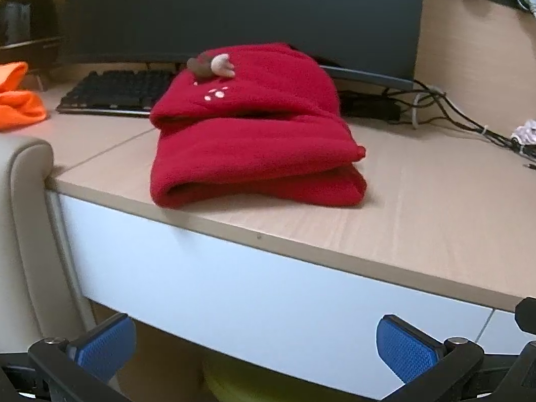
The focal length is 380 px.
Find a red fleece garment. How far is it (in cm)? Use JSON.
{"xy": [266, 129], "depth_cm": 37.3}
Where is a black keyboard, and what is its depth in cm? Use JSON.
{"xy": [117, 90], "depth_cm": 63.0}
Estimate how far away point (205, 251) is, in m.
0.358
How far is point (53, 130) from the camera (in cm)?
55.8
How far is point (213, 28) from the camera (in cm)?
58.3
